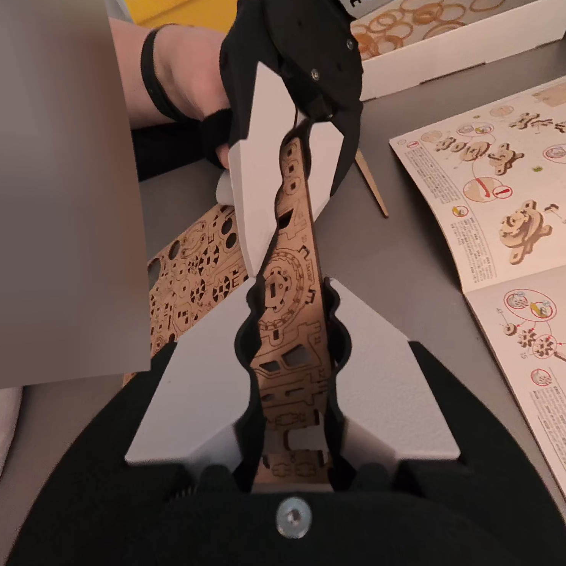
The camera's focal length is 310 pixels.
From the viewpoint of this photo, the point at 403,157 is 239 millimeters away.
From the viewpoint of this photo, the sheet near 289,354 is 129 millimeters away.
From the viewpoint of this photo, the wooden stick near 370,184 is 240 millimeters away.
